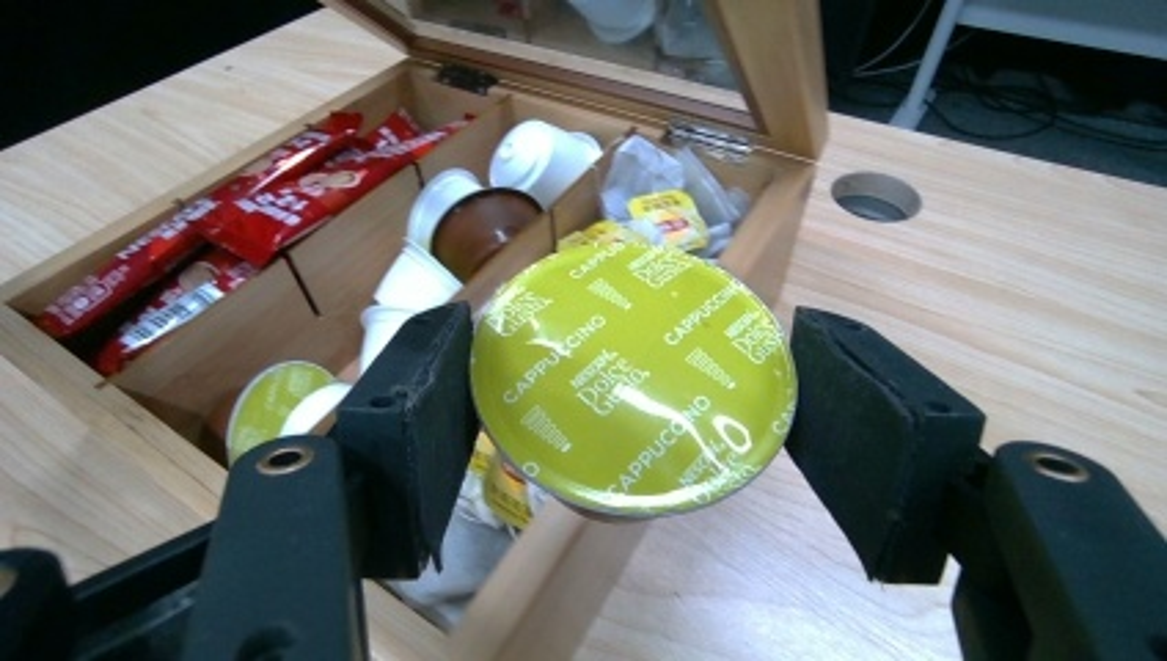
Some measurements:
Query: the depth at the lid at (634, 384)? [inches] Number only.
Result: 3.3
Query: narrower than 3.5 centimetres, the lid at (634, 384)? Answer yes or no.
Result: No.
